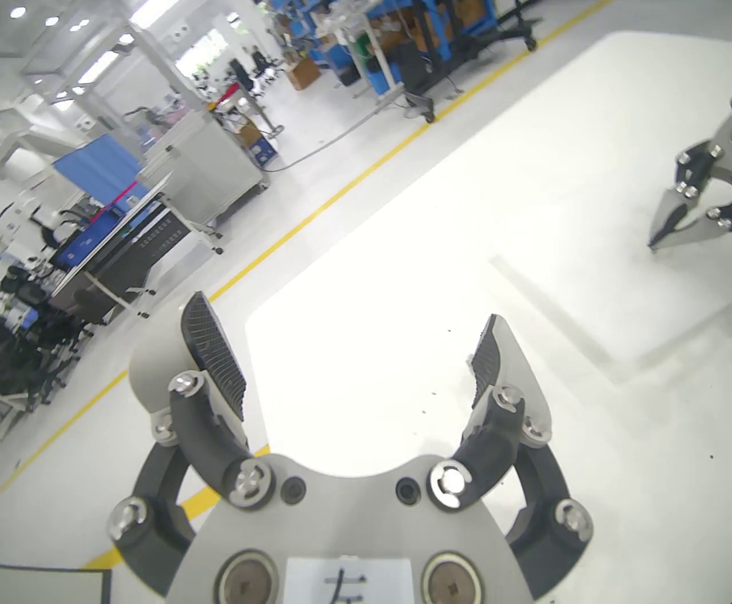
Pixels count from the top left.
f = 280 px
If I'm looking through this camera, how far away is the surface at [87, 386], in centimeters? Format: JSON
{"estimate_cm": 278.9}

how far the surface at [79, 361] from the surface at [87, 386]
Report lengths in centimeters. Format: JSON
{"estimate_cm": 90.6}

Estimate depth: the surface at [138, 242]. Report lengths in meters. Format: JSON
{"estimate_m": 2.584}

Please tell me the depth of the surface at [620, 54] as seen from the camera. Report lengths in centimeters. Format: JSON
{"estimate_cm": 44.6}

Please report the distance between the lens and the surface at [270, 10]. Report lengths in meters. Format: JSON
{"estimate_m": 5.032}

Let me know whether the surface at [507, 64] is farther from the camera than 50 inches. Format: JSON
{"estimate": true}

